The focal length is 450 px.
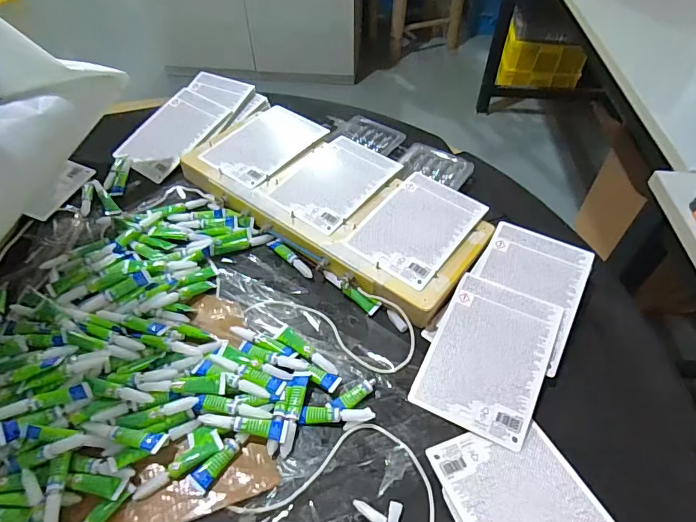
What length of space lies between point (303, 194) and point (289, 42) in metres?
1.944

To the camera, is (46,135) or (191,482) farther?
(46,135)

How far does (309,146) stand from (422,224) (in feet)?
0.727

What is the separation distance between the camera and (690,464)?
426 millimetres

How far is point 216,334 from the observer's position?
0.491 m

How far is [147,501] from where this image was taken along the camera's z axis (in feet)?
1.282

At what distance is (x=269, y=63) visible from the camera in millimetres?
2303

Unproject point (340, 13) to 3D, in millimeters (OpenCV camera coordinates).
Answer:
(-37, -1177, 2133)

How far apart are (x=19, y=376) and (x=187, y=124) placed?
1.420 ft

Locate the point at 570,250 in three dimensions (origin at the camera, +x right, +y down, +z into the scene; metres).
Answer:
(0.265, -0.012, 0.534)

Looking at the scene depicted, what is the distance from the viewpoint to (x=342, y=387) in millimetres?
463

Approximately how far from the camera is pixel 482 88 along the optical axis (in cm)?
217.5

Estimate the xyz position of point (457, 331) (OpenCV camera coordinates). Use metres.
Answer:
(0.121, 0.078, 0.494)

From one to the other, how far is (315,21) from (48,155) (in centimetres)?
198.0

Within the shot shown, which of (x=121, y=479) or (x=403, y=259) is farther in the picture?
(x=403, y=259)

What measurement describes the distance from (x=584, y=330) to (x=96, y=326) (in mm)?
538

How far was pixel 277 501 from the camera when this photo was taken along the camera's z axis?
399 millimetres

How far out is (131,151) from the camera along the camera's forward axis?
0.697 metres

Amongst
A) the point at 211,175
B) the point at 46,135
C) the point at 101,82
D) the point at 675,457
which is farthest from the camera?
the point at 211,175

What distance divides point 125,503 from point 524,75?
8.015 feet

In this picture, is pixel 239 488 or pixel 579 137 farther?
pixel 579 137

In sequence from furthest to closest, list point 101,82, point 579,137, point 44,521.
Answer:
1. point 579,137
2. point 101,82
3. point 44,521

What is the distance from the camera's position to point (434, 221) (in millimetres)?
564
